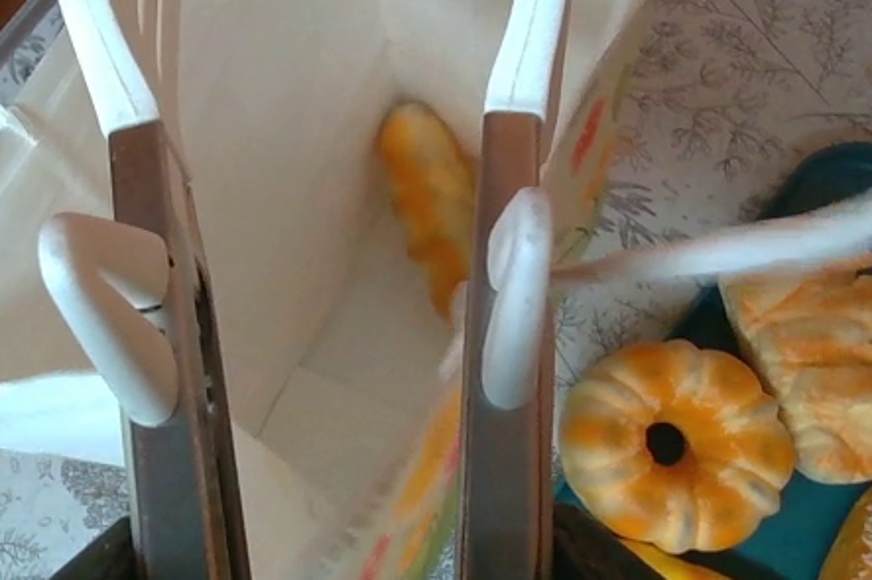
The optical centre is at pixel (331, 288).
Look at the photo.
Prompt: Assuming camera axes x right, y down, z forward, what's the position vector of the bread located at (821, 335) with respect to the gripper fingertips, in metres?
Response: (0.196, -0.013, 0.210)

